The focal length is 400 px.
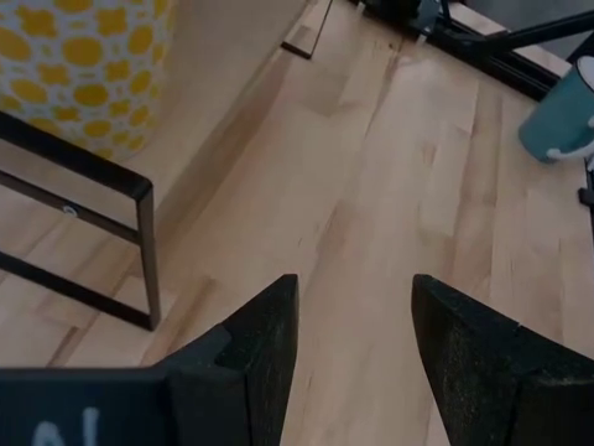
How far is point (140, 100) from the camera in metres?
0.188

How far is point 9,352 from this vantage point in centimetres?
28.4

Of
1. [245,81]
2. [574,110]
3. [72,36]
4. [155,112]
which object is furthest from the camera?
[574,110]

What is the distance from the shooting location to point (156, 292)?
26.6cm

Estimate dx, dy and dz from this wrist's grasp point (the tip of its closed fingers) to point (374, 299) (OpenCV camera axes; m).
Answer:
(0.056, 0.052, 0.266)

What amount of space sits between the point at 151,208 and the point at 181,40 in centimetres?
13.6

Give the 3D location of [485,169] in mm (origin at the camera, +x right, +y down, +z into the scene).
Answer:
(252, -72, 516)

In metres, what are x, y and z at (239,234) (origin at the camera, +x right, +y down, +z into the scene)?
(-0.052, 0.011, 0.373)

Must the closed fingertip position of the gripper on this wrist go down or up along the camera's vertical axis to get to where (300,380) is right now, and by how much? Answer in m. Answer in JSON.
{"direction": "down", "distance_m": 0.107}

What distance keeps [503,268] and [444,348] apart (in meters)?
0.408

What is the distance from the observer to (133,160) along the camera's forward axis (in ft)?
0.689

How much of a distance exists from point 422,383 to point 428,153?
285 millimetres

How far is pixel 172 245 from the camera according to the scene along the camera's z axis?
35.2 cm

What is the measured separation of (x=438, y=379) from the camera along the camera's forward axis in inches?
3.41

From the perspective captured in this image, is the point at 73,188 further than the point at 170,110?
No

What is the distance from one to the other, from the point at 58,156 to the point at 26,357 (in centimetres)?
19.1

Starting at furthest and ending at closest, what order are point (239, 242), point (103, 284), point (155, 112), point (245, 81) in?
point (239, 242) > point (103, 284) > point (245, 81) > point (155, 112)

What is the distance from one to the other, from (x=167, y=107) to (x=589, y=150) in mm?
521

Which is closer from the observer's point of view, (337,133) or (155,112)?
(155,112)

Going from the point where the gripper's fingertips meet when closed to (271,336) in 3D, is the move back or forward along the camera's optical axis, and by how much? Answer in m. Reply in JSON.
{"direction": "back", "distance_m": 0.035}

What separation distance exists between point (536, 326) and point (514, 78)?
0.423 metres

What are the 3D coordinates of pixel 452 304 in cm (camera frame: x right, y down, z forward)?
(3.3, 1.7, 8.3)

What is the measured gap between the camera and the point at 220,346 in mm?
67

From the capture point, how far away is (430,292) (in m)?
0.090

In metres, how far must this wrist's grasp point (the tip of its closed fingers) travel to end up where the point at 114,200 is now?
0.116

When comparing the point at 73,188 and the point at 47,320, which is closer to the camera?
the point at 73,188

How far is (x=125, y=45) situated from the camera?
0.519 ft
